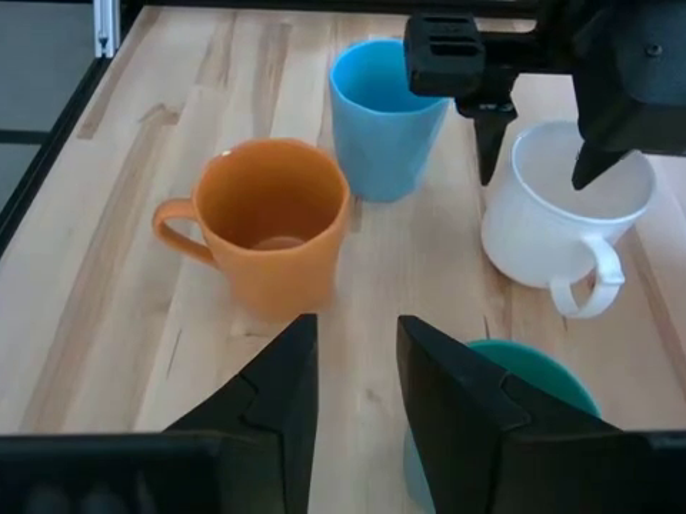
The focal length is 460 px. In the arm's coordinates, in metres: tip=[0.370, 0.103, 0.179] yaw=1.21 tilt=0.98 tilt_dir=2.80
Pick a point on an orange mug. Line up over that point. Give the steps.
Orange mug: pixel (272, 220)
Going straight down, the gripper lands at: (352, 483)
Offset right in the image ≈ -0.051 m
Offset up in the image ≈ 0.158 m
Image right, in the arm's axes = (cos(yaw), sin(yaw)) = (cos(1.21), sin(1.21)) = (0.353, 0.936)
Image up, in the arm's axes = (-sin(yaw), cos(yaw)) = (-0.936, 0.353)
Move = offset right × image right + offset up × image up = -0.051 × (0.353, 0.936) + 0.158 × (-0.936, 0.353) = (-0.166, 0.008) m
Goal = tip + move = (0.370, 0.103) + (-0.166, 0.008) = (0.204, 0.111) m
Distance to move = √((-0.166)² + 0.008²) = 0.166 m
Lined up before the move (within 0.02 m)? 0.166 ≥ 0.02, so no
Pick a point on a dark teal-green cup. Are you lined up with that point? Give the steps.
Dark teal-green cup: pixel (539, 370)
Going straight down, the gripper lands at: (352, 483)
Offset right in the image ≈ 0.081 m
Offset up in the image ≈ 0.028 m
Image right, in the arm's axes = (cos(yaw), sin(yaw)) = (cos(1.21), sin(1.21)) = (0.353, 0.936)
Image up, in the arm's axes = (-sin(yaw), cos(yaw)) = (-0.936, 0.353)
Move = offset right × image right + offset up × image up = 0.081 × (0.353, 0.936) + 0.028 × (-0.936, 0.353) = (0.002, 0.086) m
Goal = tip + move = (0.370, 0.103) + (0.002, 0.086) = (0.372, 0.189) m
Distance to move = √(0.002² + 0.086²) = 0.086 m
Lined up (within 0.02 m)? 0.086 ≥ 0.02, so no
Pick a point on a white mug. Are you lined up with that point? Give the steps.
White mug: pixel (566, 214)
Going straight down, the gripper lands at: (352, 483)
Offset right in the image ≈ 0.117 m
Offset up in the image ≈ 0.115 m
Image right, in the arm's axes = (cos(yaw), sin(yaw)) = (cos(1.21), sin(1.21)) = (0.353, 0.936)
Image up, in the arm's axes = (-sin(yaw), cos(yaw)) = (-0.936, 0.353)
Move = offset right × image right + offset up × image up = 0.117 × (0.353, 0.936) + 0.115 × (-0.936, 0.353) = (-0.066, 0.150) m
Goal = tip + move = (0.370, 0.103) + (-0.066, 0.150) = (0.304, 0.253) m
Distance to move = √((-0.066)² + 0.150²) = 0.164 m
Lined up (within 0.02 m)? 0.164 ≥ 0.02, so no
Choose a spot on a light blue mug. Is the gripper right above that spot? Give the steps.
Light blue mug: pixel (388, 114)
Going straight down, the gripper lands at: (352, 483)
Offset right in the image ≈ 0.027 m
Offset up in the image ≈ 0.199 m
Image right, in the arm's axes = (cos(yaw), sin(yaw)) = (cos(1.21), sin(1.21)) = (0.353, 0.936)
Image up, in the arm's axes = (-sin(yaw), cos(yaw)) = (-0.936, 0.353)
Move = offset right × image right + offset up × image up = 0.027 × (0.353, 0.936) + 0.199 × (-0.936, 0.353) = (-0.177, 0.096) m
Goal = tip + move = (0.370, 0.103) + (-0.177, 0.096) = (0.193, 0.199) m
Distance to move = √((-0.177)² + 0.096²) = 0.201 m
Lined up (within 0.02 m)? 0.201 ≥ 0.02, so no
